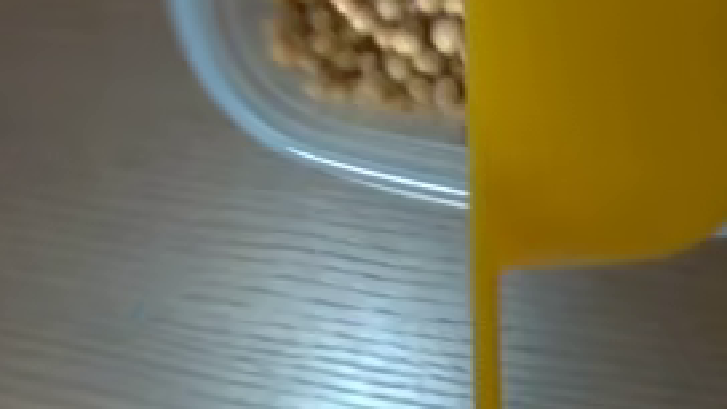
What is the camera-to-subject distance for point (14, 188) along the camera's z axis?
303mm

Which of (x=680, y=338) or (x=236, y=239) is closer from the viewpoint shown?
(x=680, y=338)

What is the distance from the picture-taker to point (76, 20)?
0.282 m

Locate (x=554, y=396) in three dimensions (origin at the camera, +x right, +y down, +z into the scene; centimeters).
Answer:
(6.2, 6.2, 27.0)

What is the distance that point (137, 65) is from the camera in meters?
0.280

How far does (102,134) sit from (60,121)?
0.048 ft

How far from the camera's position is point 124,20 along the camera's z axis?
0.277 metres

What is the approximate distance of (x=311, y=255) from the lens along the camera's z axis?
281 millimetres

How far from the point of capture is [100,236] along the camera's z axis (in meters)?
0.300

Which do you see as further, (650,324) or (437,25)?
(650,324)

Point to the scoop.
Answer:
(637, 20)

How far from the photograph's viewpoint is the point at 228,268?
11.43 inches

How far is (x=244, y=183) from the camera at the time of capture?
0.921ft

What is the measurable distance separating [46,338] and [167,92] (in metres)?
0.103

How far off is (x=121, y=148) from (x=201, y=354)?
73mm

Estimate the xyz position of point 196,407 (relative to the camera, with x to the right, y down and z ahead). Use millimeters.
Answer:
(-57, 71, 308)

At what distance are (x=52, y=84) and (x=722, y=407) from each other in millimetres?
233

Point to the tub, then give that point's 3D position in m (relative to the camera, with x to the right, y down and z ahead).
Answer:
[220,49], at (-0.029, -0.032, 0.193)

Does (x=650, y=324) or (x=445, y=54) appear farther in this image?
(x=650, y=324)
